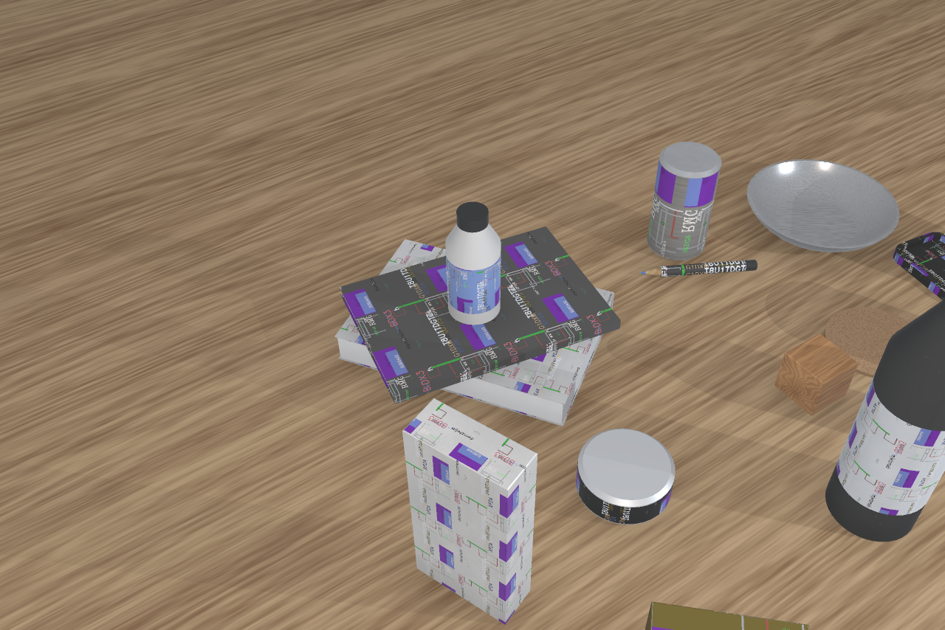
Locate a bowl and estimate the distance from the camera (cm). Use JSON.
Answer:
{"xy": [822, 205], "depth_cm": 112.3}

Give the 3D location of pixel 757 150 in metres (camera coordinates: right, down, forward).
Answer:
(0.374, -0.215, 1.215)

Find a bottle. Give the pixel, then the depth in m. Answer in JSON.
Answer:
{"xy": [473, 266], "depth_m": 0.873}

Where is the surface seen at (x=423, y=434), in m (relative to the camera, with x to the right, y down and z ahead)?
(-0.034, 0.084, 0.649)

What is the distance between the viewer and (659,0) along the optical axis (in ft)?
5.025

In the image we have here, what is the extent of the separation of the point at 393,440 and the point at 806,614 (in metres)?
0.388

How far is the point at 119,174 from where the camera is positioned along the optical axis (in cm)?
119.9

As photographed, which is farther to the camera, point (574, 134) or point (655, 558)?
point (574, 134)

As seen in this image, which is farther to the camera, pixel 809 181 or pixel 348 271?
pixel 809 181

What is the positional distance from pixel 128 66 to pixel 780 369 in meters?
1.049

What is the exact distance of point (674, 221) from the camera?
101.9cm

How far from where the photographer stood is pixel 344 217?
1.127 m

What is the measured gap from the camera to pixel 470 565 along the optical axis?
716 mm

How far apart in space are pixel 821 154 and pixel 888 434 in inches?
23.37

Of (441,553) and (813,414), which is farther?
(813,414)

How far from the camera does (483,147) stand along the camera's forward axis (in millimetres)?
1231

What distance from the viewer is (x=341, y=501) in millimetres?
831

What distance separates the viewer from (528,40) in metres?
1.439

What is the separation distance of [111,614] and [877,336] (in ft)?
2.547
